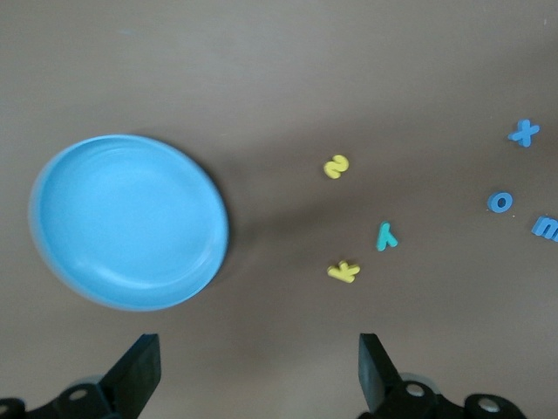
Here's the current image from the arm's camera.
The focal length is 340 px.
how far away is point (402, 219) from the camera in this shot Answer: Point (402, 219) sits about 39.4 centimeters away.
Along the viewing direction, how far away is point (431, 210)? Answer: Close to 39.2 centimeters.
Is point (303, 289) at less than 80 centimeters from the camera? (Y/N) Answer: Y.
